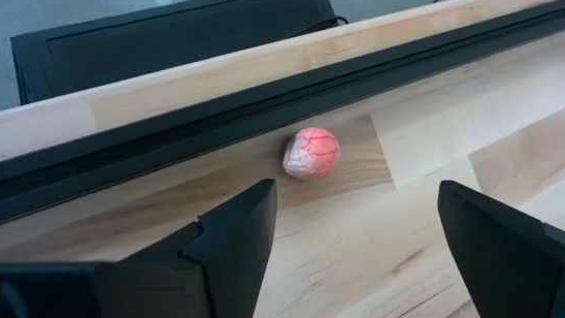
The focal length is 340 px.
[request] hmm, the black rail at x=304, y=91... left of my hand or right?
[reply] Left
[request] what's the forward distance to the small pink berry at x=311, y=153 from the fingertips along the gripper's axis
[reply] 4.3 cm
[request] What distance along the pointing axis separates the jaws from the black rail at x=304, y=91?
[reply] 5.8 cm
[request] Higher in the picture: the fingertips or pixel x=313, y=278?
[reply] The fingertips
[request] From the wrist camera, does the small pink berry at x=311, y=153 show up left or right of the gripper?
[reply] Left
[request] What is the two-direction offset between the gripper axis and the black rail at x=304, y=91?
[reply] 2.2 cm to the left, then 2.1 cm up
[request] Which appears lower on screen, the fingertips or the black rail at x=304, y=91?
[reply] The fingertips
